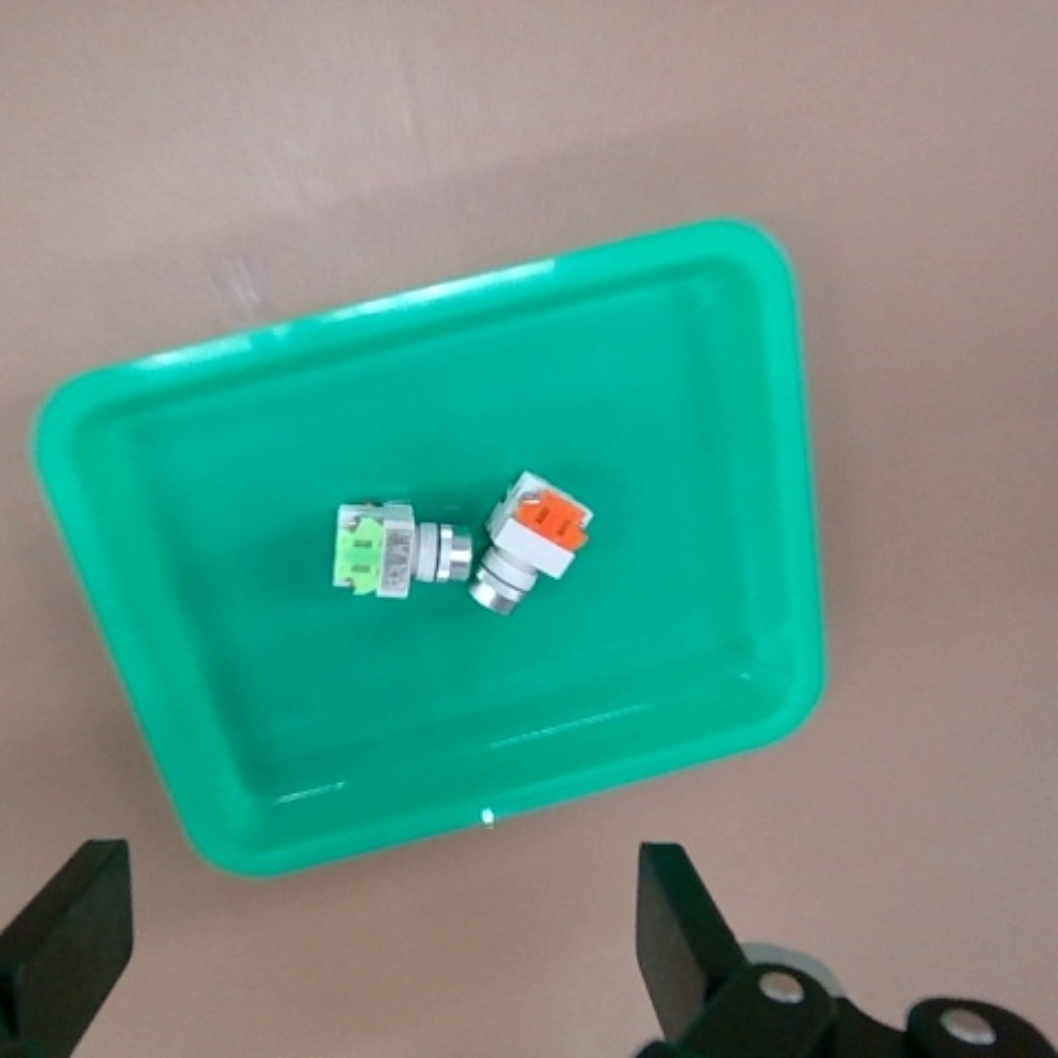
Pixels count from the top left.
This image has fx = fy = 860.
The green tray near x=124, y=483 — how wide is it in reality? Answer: 0.338 m
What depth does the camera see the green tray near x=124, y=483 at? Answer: 0.391 m
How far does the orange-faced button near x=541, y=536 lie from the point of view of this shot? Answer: 0.400 m
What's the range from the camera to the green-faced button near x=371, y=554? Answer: 0.385 m
